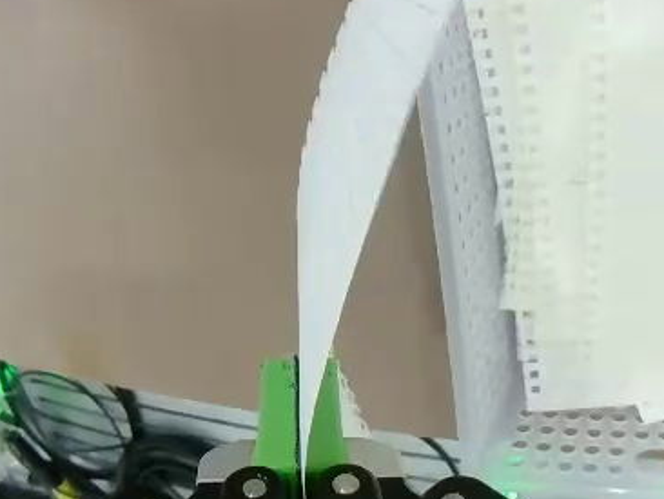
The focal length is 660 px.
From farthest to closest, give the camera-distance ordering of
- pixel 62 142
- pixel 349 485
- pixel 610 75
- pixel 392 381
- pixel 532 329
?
1. pixel 62 142
2. pixel 392 381
3. pixel 532 329
4. pixel 610 75
5. pixel 349 485

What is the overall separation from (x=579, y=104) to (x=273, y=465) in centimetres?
20.8

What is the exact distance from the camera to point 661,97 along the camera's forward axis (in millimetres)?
241

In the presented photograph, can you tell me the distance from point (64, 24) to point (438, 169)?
267mm

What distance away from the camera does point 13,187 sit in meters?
0.449

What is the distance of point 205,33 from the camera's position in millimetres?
335

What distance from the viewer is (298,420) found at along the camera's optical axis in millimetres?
126

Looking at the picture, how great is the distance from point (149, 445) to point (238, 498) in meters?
0.685

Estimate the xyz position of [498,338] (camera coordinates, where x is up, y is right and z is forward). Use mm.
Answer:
(-43, 80, 309)

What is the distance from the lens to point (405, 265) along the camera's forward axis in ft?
1.133

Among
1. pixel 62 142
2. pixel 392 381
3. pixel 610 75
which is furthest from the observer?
pixel 62 142

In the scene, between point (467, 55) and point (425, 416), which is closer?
point (467, 55)

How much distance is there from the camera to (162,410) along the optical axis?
2.301ft

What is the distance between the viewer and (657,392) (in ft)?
0.959

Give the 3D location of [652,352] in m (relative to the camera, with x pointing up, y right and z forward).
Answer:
(-0.049, 0.152, 0.286)

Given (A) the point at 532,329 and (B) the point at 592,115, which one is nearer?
(B) the point at 592,115

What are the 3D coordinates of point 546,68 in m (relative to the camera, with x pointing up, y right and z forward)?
(0.075, 0.088, 0.256)

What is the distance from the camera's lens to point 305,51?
317mm

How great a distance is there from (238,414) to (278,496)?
56.3 centimetres

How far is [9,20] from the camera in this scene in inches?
15.25

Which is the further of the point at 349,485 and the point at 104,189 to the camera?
the point at 104,189

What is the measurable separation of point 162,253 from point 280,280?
85 millimetres
